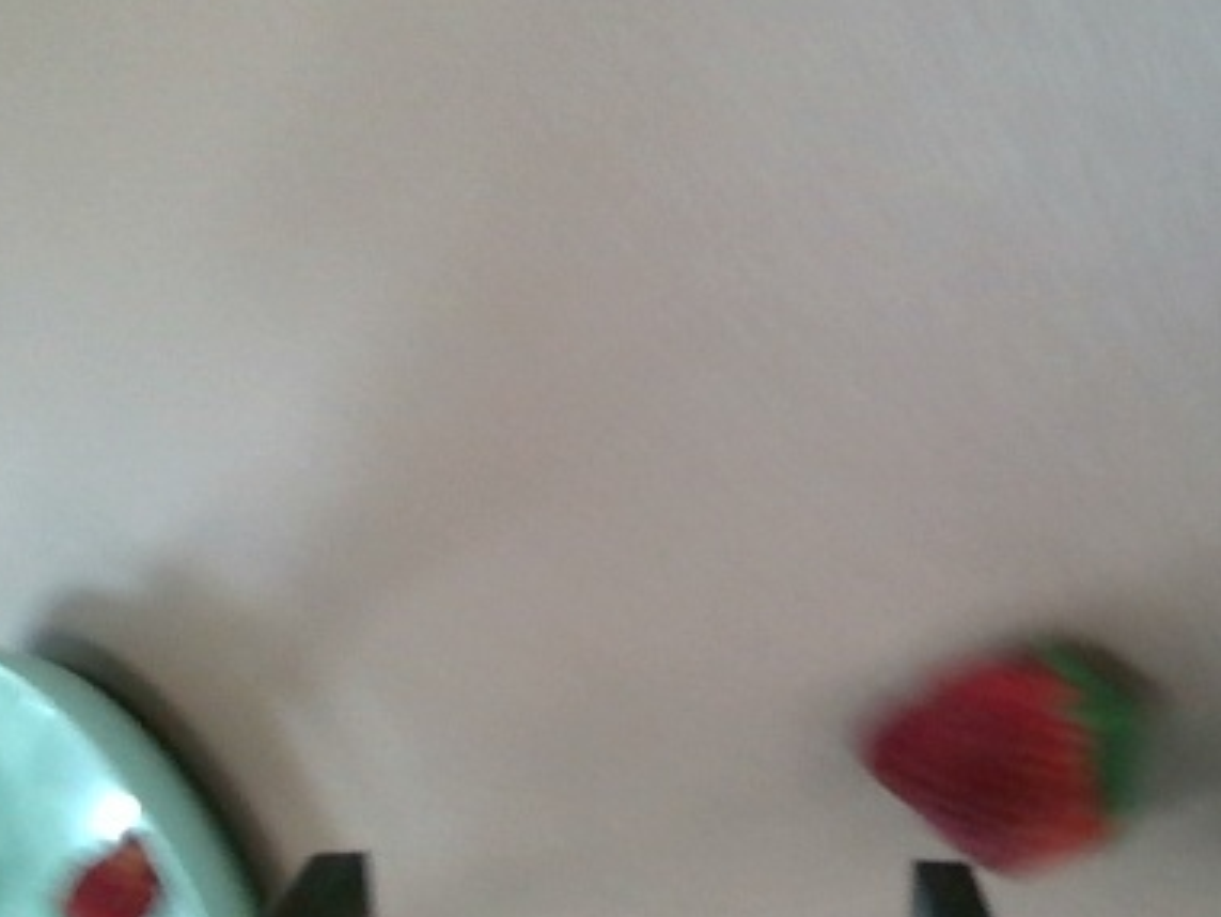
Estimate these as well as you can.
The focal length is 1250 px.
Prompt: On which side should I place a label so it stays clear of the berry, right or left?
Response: Left

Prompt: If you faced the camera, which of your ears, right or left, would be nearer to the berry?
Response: Left

